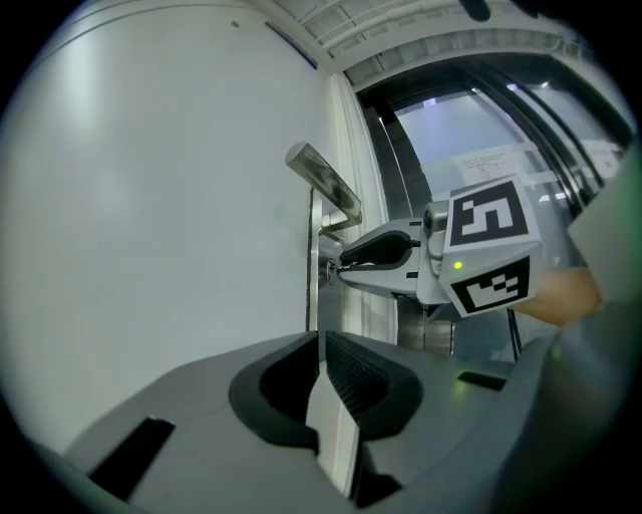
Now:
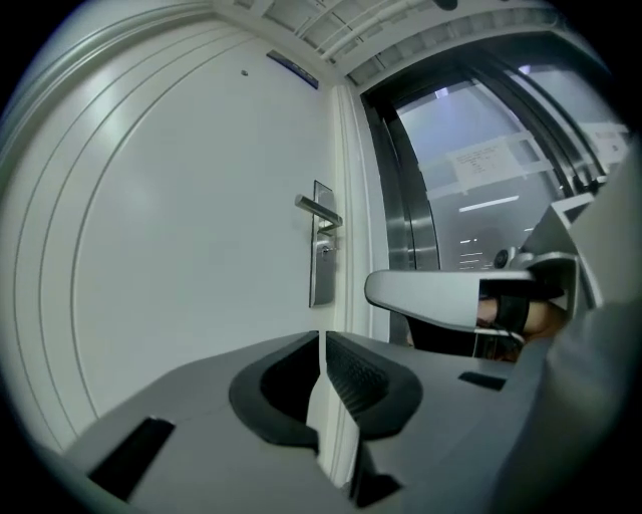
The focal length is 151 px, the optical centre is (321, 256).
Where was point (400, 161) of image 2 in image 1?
[400, 162]
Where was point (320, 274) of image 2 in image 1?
[323, 311]
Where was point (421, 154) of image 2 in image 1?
[423, 157]
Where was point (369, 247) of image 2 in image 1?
hidden
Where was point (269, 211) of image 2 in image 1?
[225, 179]
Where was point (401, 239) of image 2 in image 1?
hidden
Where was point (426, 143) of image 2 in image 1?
[429, 145]
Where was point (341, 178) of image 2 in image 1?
[347, 161]
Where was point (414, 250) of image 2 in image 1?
hidden
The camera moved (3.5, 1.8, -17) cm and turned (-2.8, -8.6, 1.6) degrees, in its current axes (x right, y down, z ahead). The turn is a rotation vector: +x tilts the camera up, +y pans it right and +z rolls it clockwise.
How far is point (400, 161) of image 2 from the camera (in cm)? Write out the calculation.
Match in image 1: (400, 162)
Lens distortion: too large to triangulate
Estimated depth: about 78.0 cm
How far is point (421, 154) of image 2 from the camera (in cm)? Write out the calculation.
Match in image 1: (423, 157)
Lens distortion: too large to triangulate
Estimated depth: about 68.7 cm
